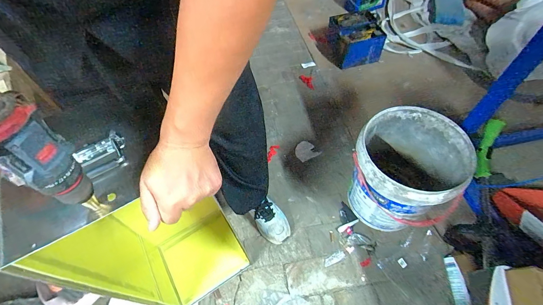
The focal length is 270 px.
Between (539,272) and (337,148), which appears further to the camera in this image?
(337,148)

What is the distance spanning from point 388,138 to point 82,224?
0.92 meters

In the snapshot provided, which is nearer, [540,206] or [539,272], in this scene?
[539,272]

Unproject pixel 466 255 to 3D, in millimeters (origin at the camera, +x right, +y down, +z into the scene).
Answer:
(635, 337, 880)

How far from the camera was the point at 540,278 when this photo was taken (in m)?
0.58

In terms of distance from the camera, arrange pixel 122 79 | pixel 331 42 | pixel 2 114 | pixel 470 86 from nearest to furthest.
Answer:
pixel 2 114
pixel 122 79
pixel 470 86
pixel 331 42

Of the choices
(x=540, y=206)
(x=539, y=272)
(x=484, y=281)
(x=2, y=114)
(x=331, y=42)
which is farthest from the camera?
(x=331, y=42)

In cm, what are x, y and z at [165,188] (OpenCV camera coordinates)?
(-13.7, 4.6, 35.1)

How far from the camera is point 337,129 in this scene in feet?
4.37

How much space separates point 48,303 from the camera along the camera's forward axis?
81.8cm

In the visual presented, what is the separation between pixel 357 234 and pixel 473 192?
1.358ft

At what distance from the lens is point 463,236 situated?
901mm

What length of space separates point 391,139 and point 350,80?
634 millimetres

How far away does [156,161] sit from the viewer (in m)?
0.36

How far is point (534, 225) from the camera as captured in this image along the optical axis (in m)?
0.82

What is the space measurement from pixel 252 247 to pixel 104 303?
51.7cm

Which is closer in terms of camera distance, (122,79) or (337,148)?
(122,79)

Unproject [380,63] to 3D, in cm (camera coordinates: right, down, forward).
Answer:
(61.6, -50.0, 152.1)

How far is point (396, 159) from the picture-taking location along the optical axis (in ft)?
3.42

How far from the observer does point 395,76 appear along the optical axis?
1495mm

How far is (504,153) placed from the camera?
41.65 inches

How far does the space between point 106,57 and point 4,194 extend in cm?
25.2

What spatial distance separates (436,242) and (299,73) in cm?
106.3
